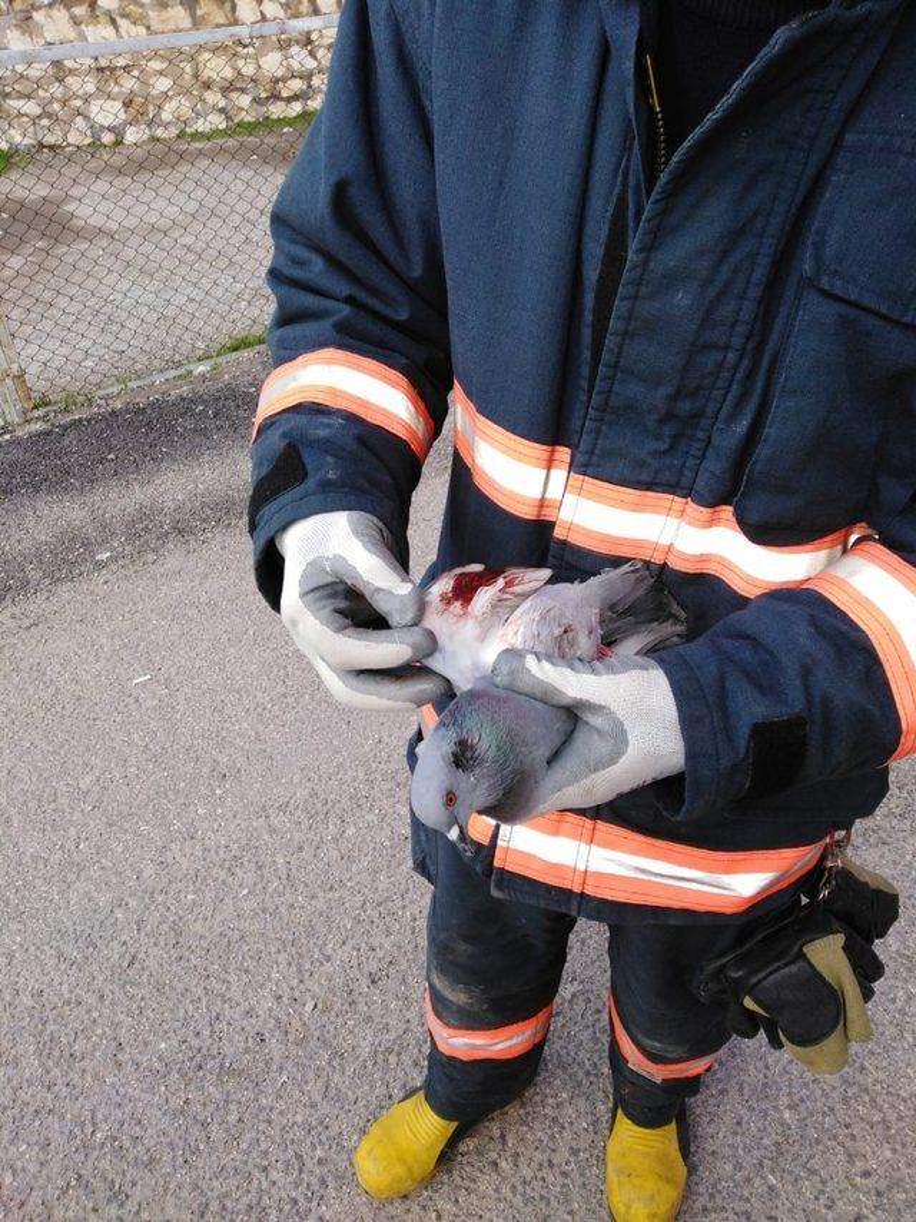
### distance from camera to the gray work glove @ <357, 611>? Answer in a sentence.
In camera coordinates, the gray work glove @ <357, 611> has a depth of 38.4in.

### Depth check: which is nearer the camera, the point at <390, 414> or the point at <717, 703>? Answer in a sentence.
Of the point at <390, 414> and the point at <717, 703>, nearest the camera position is the point at <717, 703>.

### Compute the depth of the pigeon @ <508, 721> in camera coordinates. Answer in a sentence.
The estimated depth of the pigeon @ <508, 721> from the camera is 33.9in.

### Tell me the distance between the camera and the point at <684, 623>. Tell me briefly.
The camera is separated from the point at <684, 623> by 38.7in.

